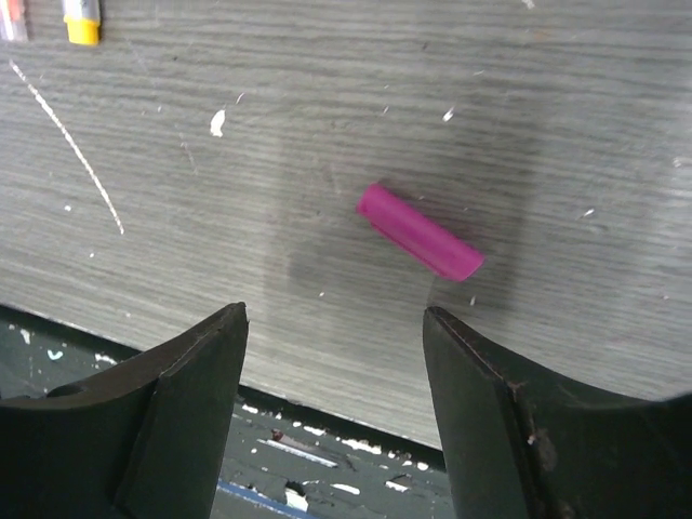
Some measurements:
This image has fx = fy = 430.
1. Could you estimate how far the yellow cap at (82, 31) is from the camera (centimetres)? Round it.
approx. 14 centimetres
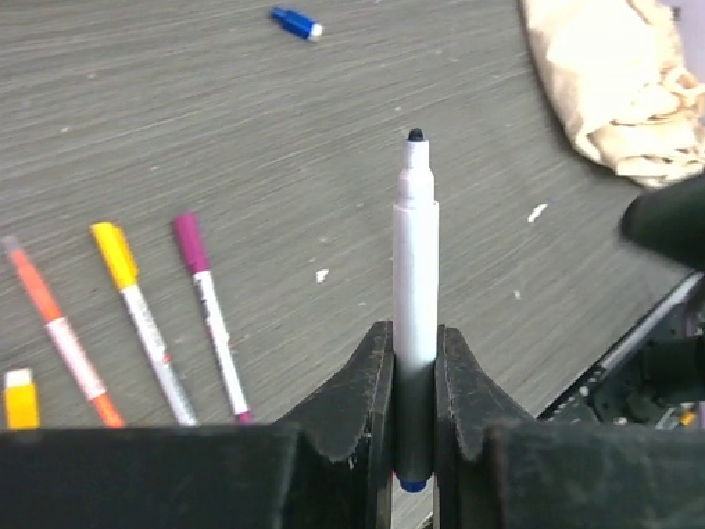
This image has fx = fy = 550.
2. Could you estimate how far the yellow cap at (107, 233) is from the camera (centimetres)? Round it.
approx. 32 centimetres
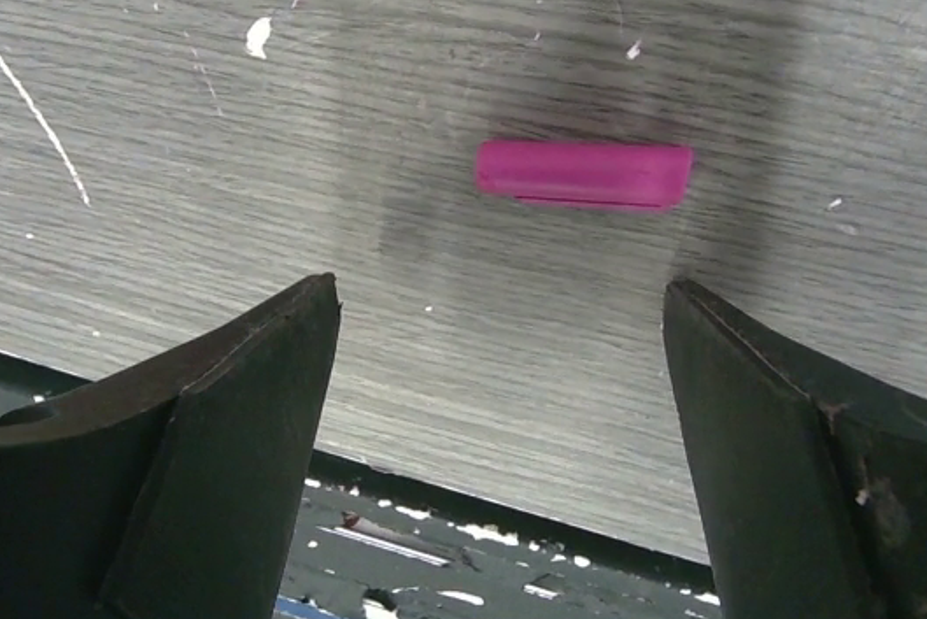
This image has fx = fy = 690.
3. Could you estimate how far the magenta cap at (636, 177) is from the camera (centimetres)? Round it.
approx. 13 centimetres
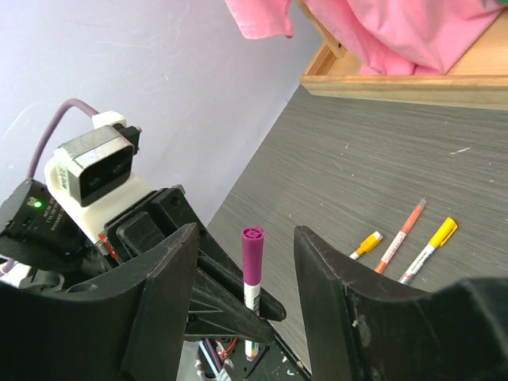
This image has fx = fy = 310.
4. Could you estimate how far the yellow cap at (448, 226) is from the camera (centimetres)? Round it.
approx. 38 centimetres
